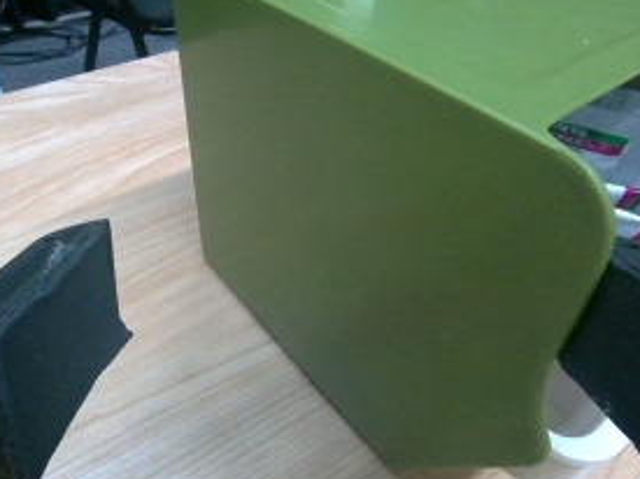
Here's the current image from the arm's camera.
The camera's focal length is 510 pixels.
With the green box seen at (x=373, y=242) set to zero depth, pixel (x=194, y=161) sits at 2.5 inches.
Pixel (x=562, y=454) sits 4.2 inches from the camera.
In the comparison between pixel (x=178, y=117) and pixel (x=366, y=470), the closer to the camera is pixel (x=366, y=470).
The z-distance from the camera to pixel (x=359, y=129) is 4.4 inches.
